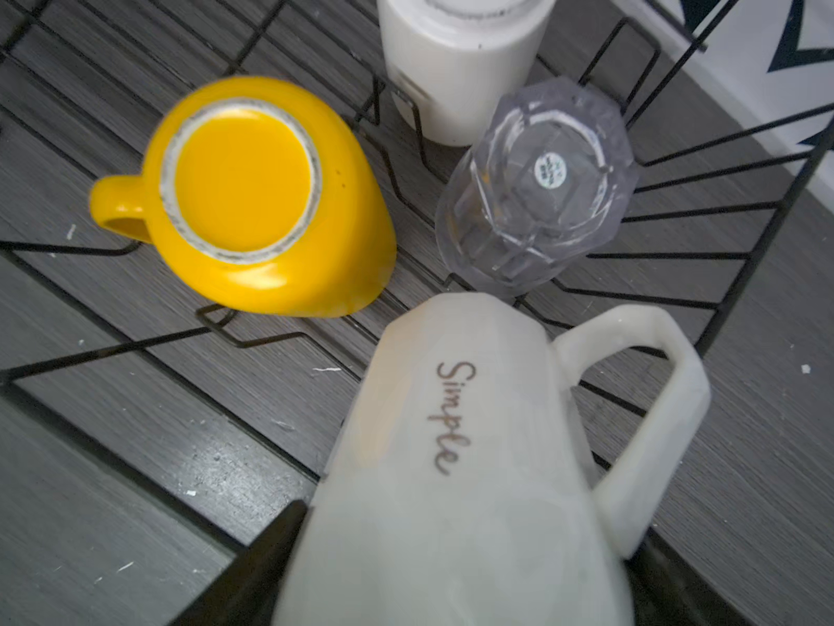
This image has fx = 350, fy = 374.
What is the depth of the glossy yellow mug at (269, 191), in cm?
11.0
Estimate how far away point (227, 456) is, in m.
0.226
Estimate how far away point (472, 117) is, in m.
0.185
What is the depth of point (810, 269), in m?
0.276
